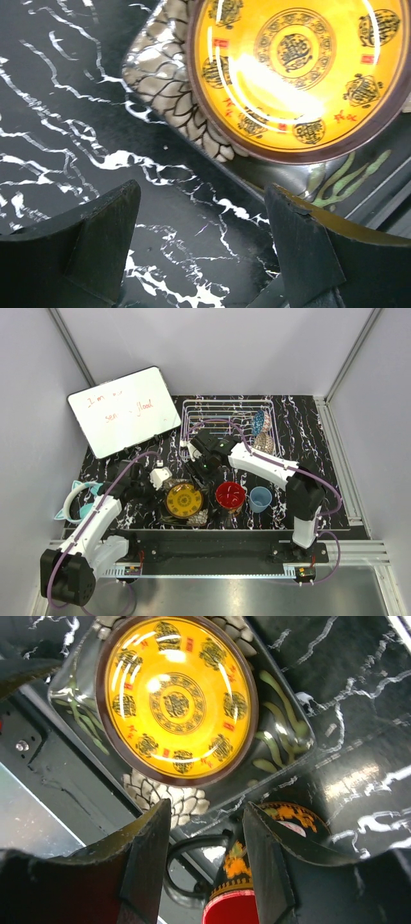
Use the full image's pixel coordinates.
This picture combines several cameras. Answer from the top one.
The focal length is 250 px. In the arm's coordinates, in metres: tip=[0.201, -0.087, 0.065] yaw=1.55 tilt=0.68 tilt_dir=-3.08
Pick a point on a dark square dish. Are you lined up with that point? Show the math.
Dark square dish: pixel (167, 83)
Spot straight below the gripper: (208, 167)
Error right in the picture ≈ -0.028 m
Error up in the picture ≈ 0.064 m
Picture right, in the arm's axes = (cos(yaw), sin(yaw)) = (cos(1.55), sin(1.55)) = (0.021, 1.000)
Picture up, in the arm's axes = (-sin(yaw), cos(yaw)) = (-1.000, 0.021)
Move = error right × picture right + error up × picture up = -0.028 × (0.021, 1.000) + 0.064 × (-1.000, 0.021) = (-0.065, -0.027) m
Goal = tip + move = (0.201, -0.087) + (-0.065, -0.027) = (0.136, -0.114) m
Distance to move = √((-0.065)² + (-0.027)²) = 0.070 m
Lined up (within 0.02 m)? 0.070 ≥ 0.02, so no
